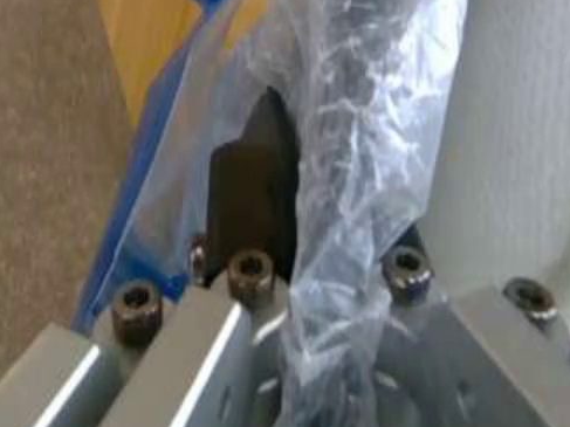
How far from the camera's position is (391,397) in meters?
0.104

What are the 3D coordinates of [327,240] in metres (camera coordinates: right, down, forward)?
(0.007, 0.003, 0.102)

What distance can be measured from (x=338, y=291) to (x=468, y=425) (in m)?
0.026

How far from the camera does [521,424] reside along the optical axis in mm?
78

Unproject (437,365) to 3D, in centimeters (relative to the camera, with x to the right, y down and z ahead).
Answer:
(2.4, 1.8, 9.5)

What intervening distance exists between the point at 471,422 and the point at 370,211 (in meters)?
0.031

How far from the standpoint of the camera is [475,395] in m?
0.087

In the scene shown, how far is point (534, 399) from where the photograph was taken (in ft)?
0.250

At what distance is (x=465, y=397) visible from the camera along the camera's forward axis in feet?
0.293

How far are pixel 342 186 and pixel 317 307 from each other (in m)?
0.017

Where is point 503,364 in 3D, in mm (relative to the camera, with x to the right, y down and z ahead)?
(29, 15, 81)

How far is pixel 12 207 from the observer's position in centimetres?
40.0

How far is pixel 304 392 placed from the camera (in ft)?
0.323

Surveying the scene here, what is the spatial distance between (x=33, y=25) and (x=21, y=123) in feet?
0.279

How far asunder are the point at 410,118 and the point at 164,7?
1.021 feet

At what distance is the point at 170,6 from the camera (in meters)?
0.375

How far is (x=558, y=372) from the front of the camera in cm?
8.1
